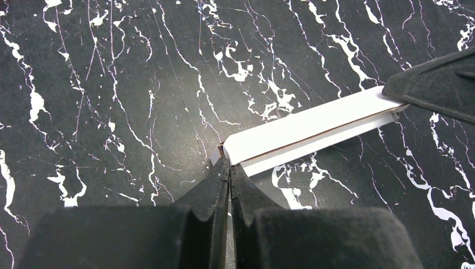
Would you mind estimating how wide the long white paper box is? 2.8 cm.
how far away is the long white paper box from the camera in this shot 14.2 cm.
